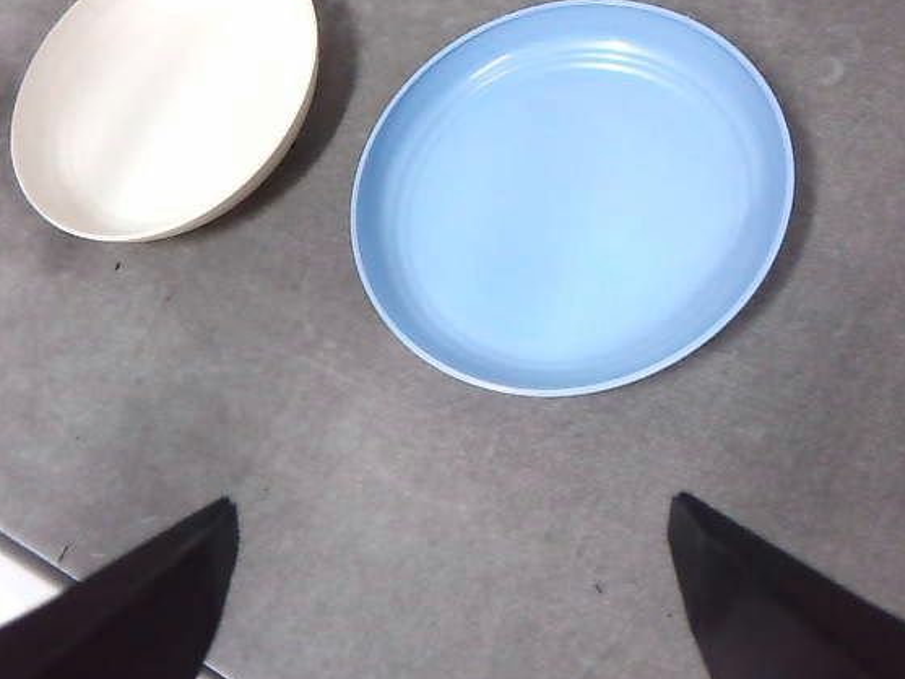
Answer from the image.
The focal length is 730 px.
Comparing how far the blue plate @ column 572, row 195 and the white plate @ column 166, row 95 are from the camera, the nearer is the blue plate.
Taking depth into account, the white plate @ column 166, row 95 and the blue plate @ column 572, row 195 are 25.9 cm apart.
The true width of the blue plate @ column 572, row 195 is 19.9 cm.
